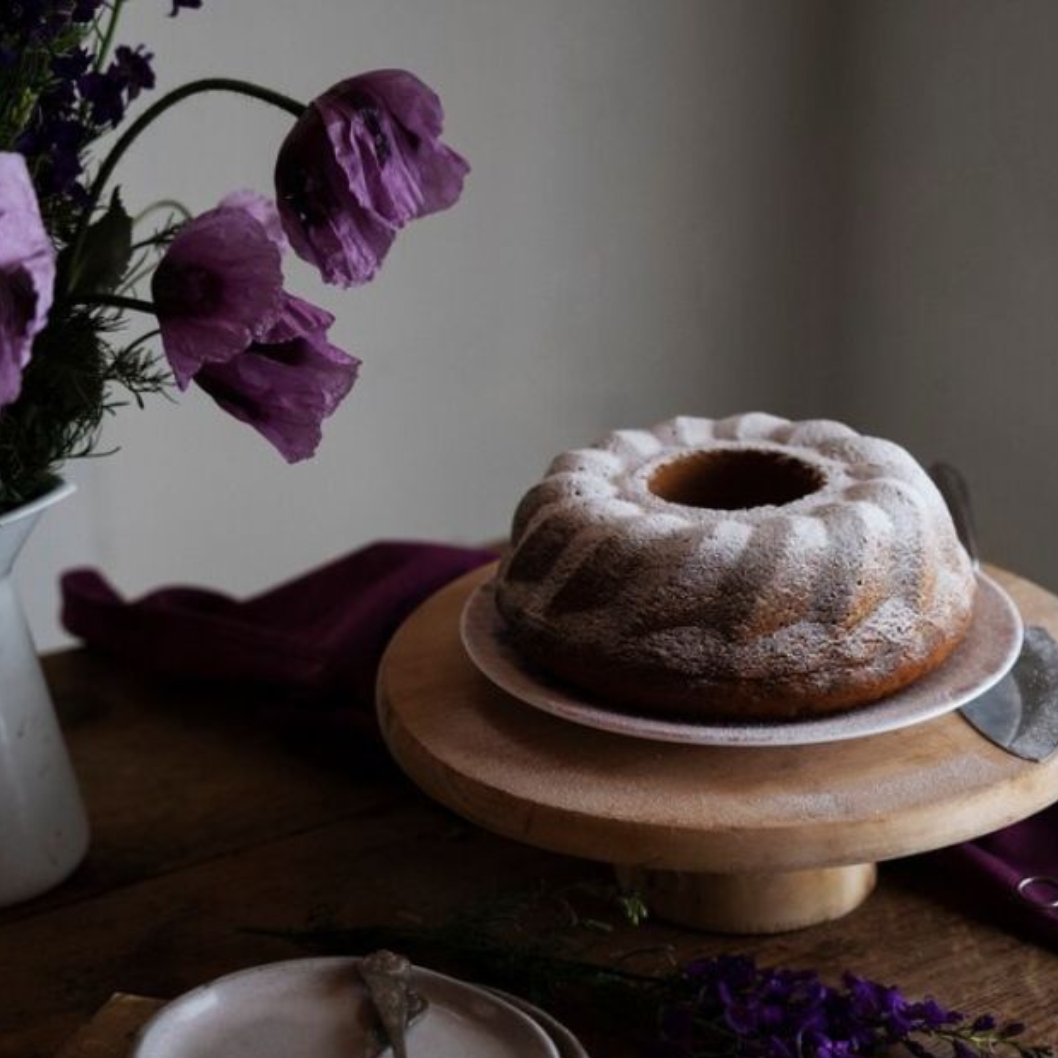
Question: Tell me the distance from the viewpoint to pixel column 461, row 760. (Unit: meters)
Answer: Estimated at 1.26 m.

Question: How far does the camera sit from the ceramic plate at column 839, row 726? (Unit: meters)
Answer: Its depth is about 1.27 m.

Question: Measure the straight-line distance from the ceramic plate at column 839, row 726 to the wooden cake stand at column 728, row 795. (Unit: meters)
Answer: Just about 0.06 m.

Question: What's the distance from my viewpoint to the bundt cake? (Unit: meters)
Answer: The camera is 1.26 m from the bundt cake.

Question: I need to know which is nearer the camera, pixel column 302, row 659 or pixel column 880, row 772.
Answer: Pixel column 880, row 772, by the look of it.

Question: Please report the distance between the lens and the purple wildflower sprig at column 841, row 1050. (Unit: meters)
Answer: Somewhere near 1.21 m.

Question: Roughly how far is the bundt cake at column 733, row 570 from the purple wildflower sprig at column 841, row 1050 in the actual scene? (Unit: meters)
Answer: Around 0.21 m, point to point.

